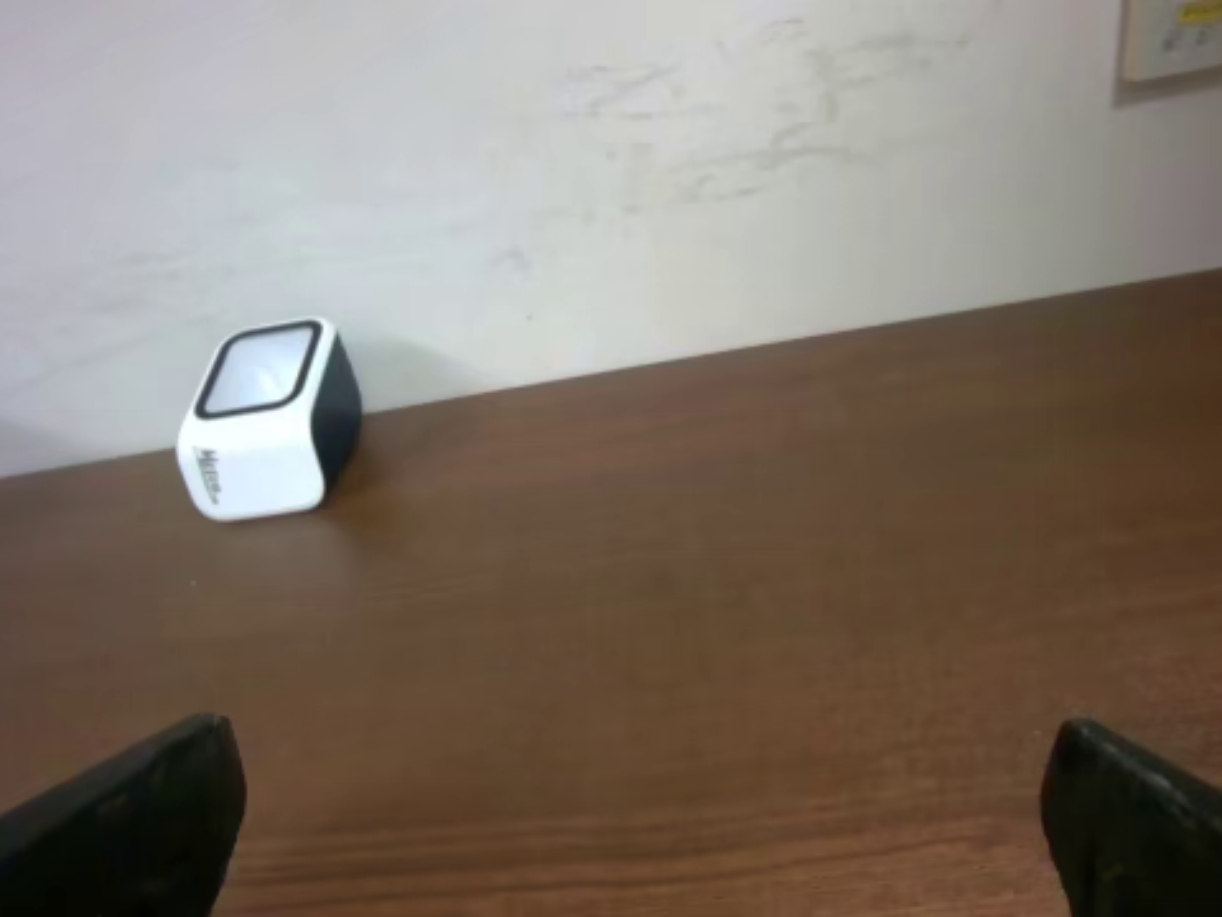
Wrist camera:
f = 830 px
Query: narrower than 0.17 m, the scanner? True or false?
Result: true
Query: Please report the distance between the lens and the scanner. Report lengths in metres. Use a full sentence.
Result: The depth of the scanner is 0.503 m.
